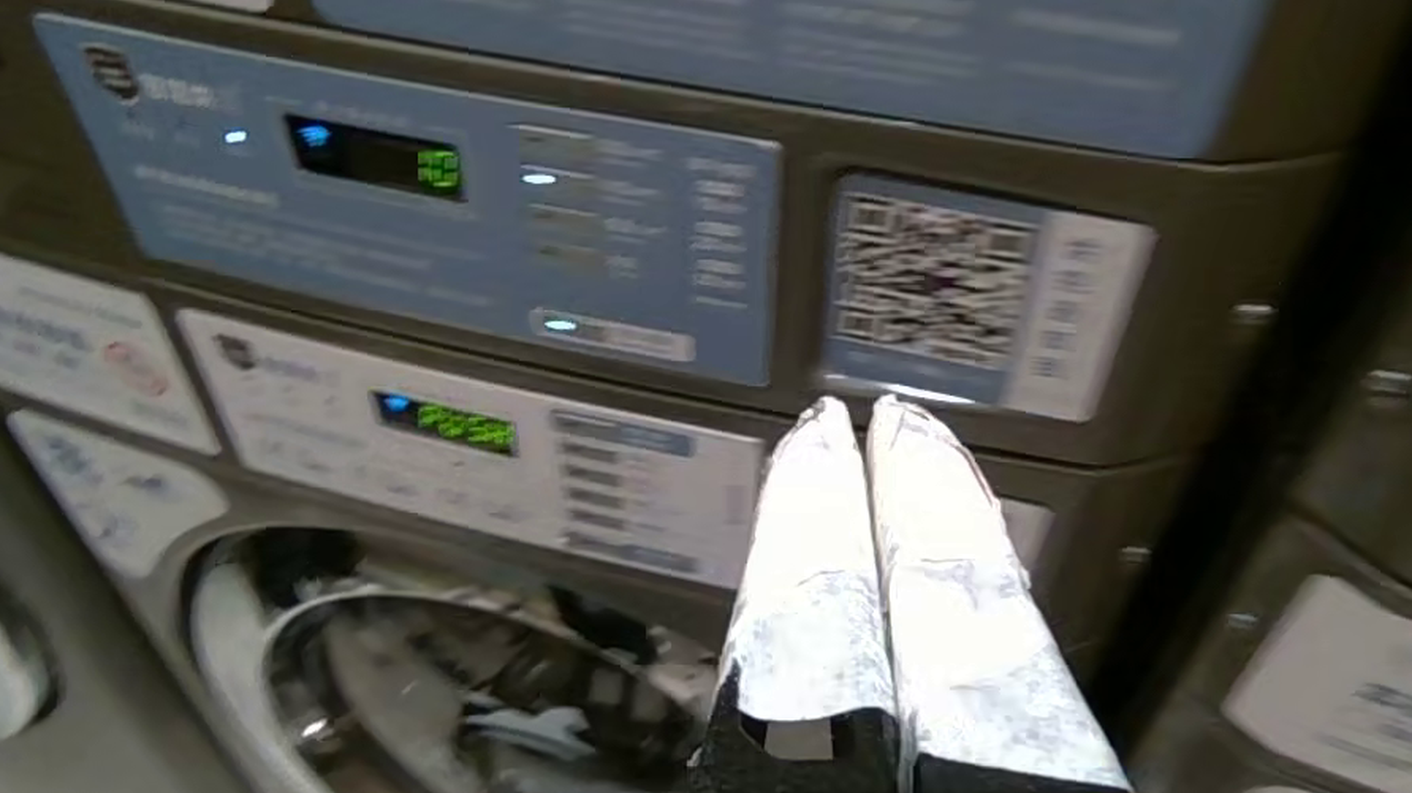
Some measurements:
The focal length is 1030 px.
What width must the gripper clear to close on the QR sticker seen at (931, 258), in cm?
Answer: Around 6.7 cm, I'd say.
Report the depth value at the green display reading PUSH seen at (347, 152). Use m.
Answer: The depth is 0.381 m.
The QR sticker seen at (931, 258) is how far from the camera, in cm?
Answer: It's 35.8 cm away.
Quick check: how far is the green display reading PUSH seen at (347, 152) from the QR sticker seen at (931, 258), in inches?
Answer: I'd say 8.6 in.
